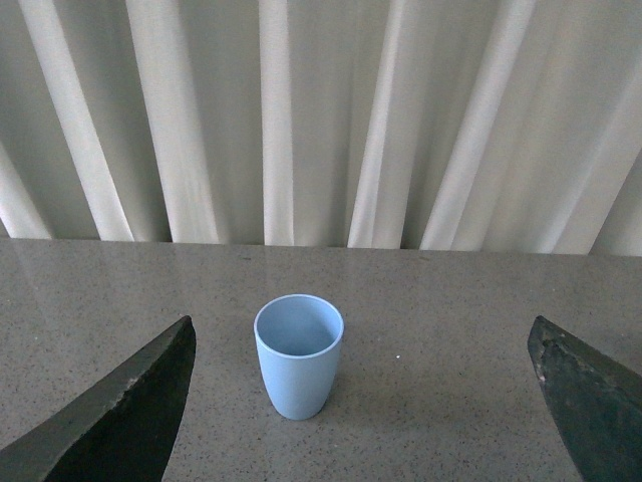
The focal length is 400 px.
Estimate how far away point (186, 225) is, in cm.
63.2
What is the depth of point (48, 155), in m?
0.603
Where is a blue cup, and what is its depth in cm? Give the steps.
Pixel: (297, 326)
Endpoints: (298, 294), (298, 419)
Size in pixels = 419 - 294 = 125 px
Real size: about 11.7 cm
Distance = focal length * real size / size in pixels = 400 * 11.7 / 125 = 37.4 cm
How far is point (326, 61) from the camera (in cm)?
49.8
